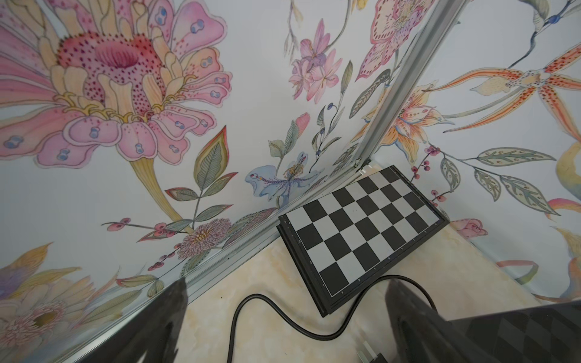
[INFO] the point at (49, 146) depth estimate (millimeters): 129
[INFO] the point at (506, 31) distance from viewpoint (millimeters): 304
[INFO] direct distance the point at (275, 53)–the point at (267, 246) (millimeters): 282
[INFO] the point at (421, 52) depth value (millimeters): 369
